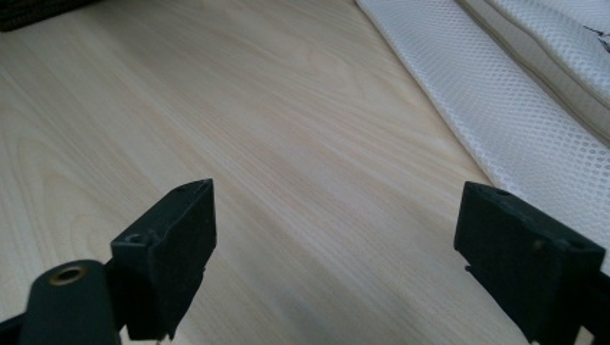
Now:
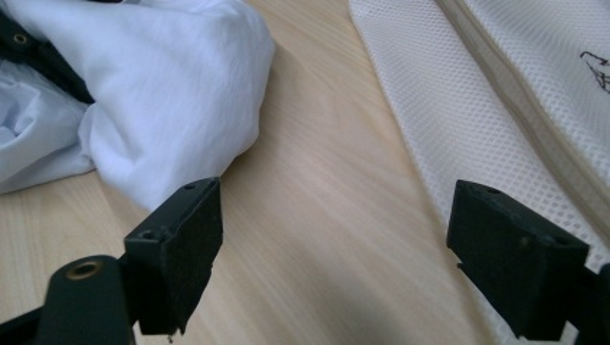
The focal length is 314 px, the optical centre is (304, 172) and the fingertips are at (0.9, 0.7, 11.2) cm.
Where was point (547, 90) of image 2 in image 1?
[568, 48]
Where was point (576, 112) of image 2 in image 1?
[600, 65]
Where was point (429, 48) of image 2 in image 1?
[440, 24]
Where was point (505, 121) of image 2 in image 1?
[527, 82]
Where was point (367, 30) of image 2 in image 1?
[377, 12]
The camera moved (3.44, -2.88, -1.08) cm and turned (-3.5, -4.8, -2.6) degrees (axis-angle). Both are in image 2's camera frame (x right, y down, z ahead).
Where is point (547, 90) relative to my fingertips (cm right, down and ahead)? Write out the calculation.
Same point in image 1: (568, 48)
Lens distortion: small
With the camera's turn undone = (568, 48) rotated by (3.5, 4.8, 2.6) degrees = (631, 28)
Parallax in x = 631 - 547 = 84 px
Pixels from centre = 631 - 304 = 327 px
Depth = (focal length × move right - pixels from centre × move ahead) / parallax = (314 × 3.44 - 327 × (-1.08)) / 84 = (1080.16 - (-353.16)) / 84 = 1433.32 / 84 = 17.1 cm
Right of the camera ≈ 13.4 cm
Down from the camera ≈ -4.5 cm
Offset = (right, down, depth) - fingertips = (13.4, -4.5, 17.1) - (0.9, 0.7, 11.2) = (12.5, -5.2, 5.9) cm
Between the fingers? no
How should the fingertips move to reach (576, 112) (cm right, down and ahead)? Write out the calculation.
Same point in image 1: (600, 65)
Lens distortion: small
With the camera's turn undone = (600, 65) rotated by (3.5, 4.8, 2.6) degrees = (668, 48)
Parallax in x = 668 - 576 = 92 px
Pixels from centre = 668 - 304 = 364 px
Depth = (focal length × move right - pixels from centre × move ahead) / parallax = (314 × 3.44 - 364 × (-1.08)) / 92 = (1080.16 - (-393.12)) / 92 = 1473.28 / 92 = 16.0 cm
Right of the camera = (x - centre x) × depth / focal length = (576 - 304) × 16.0 / 314 = 13.9 cm
Down from the camera = (y - centre y) × depth / focal length = (112 - 172) × 16.0 / 314 = -3.1 cm
Offset = (right, down, depth) - fingertips = (13.9, -3.1, 16.0) - (0.9, 0.7, 11.2) = (13.0, -3.8, 4.8) cm
Between the fingers? no
